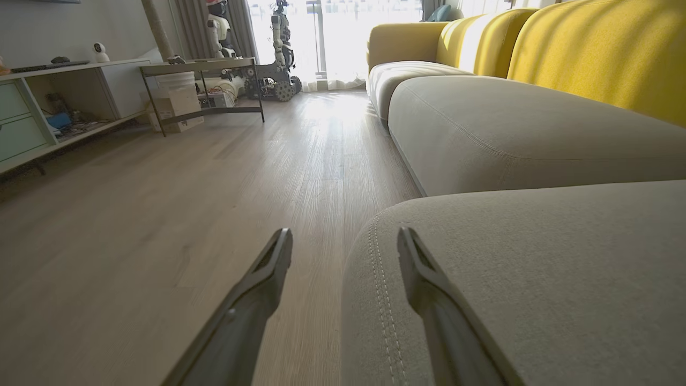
How much farther away does the surface at (336, 85) sit than the surface at (395, 216)?
=> ~3256 mm
Can you tell how far the surface at (378, 73) is from the camera?
=> ~1998 mm
Say which is nearer to the lens: the surface at (610, 338) or the surface at (513, 287).
=> the surface at (610, 338)
Compute the depth of the surface at (216, 158) in camera coordinates.
=> ~1537 mm
